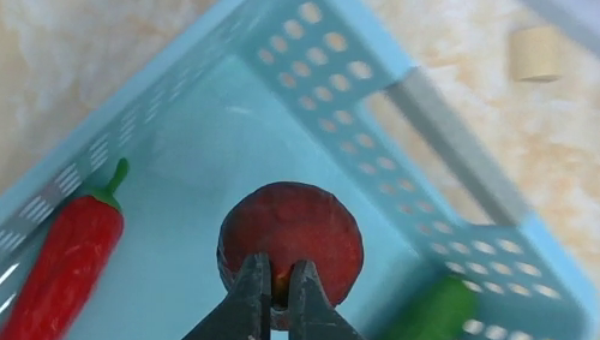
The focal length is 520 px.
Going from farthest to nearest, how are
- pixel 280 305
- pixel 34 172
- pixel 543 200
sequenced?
1. pixel 543 200
2. pixel 34 172
3. pixel 280 305

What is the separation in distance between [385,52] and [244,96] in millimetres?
88

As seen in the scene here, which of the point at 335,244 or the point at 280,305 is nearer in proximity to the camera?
the point at 280,305

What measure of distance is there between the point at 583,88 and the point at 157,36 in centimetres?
28.5

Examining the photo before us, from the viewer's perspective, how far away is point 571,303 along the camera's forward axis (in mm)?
225

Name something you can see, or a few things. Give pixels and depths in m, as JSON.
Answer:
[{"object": "dark red round food", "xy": [292, 233], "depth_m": 0.156}, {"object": "basket", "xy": [483, 184], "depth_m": 0.209}]

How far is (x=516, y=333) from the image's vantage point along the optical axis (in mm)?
245

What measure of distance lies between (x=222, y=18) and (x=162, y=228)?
0.107 meters

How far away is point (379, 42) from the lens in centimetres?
19.8

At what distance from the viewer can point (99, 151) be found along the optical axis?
0.643 ft

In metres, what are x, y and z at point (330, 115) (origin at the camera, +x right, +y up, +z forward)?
(0.013, 0.024, 0.235)

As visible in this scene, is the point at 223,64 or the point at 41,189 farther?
the point at 223,64

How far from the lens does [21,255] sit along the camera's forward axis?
20.8cm

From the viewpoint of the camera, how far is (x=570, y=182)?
35.0cm

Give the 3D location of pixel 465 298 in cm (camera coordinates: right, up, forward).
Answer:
(8.4, -6.6, 26.3)

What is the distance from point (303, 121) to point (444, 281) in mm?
109

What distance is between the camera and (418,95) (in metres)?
0.203

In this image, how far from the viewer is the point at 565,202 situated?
0.347 meters
